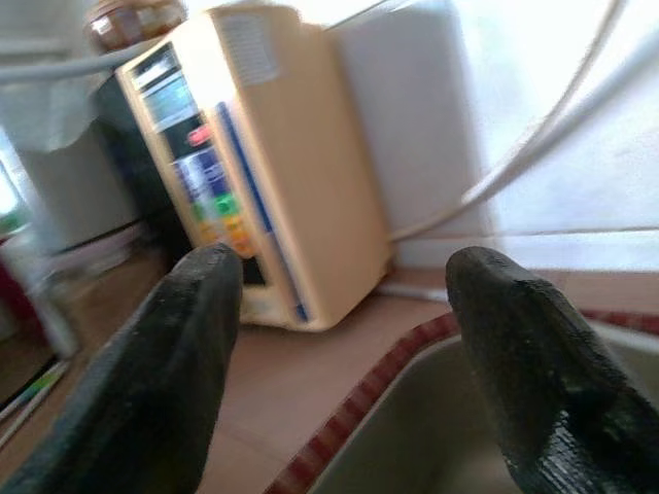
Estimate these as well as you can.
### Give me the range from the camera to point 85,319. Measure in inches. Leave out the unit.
16.3

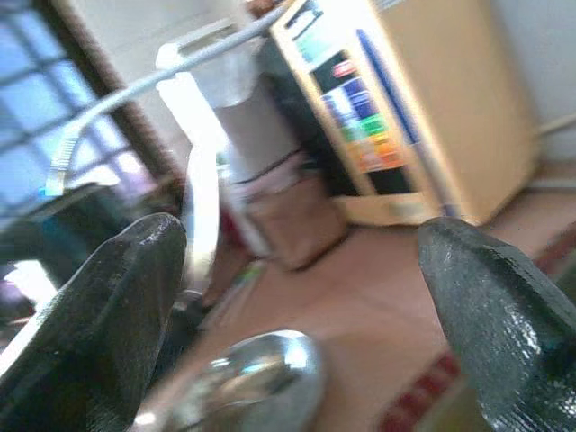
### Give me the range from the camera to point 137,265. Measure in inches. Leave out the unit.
2.7

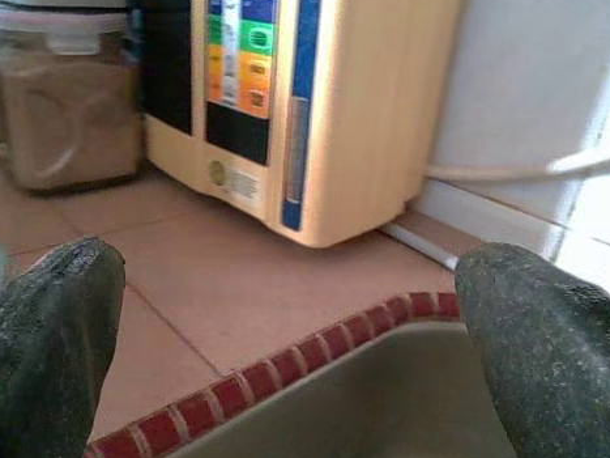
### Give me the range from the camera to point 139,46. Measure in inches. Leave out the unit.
17.0

